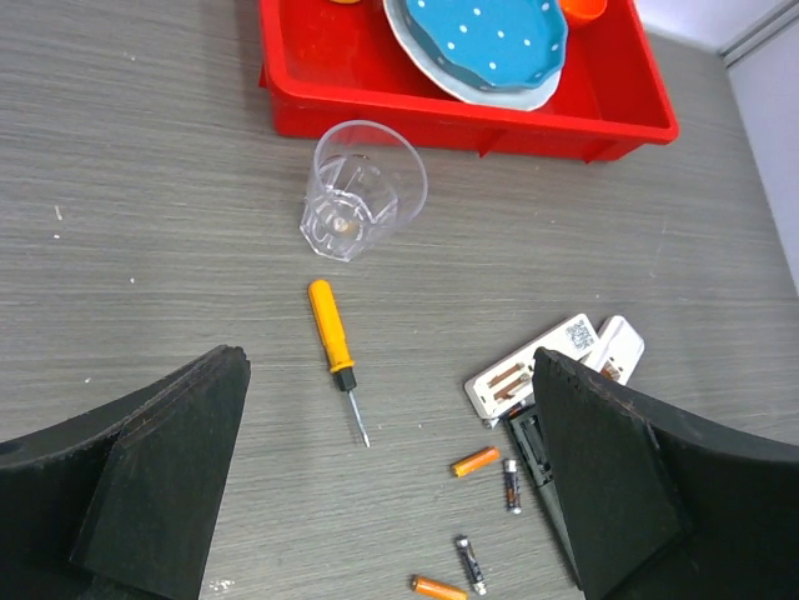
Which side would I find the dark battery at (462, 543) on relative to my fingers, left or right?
right
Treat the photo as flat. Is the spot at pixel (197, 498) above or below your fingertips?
below
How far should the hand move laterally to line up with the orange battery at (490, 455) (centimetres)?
right: 7.7 centimetres
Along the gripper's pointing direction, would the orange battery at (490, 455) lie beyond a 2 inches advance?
yes
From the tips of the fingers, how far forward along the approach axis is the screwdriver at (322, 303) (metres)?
roughly 0.158 metres
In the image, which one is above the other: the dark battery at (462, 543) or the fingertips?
the fingertips
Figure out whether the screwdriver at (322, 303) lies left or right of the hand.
left
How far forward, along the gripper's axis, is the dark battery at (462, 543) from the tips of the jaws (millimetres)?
roughly 15 millimetres
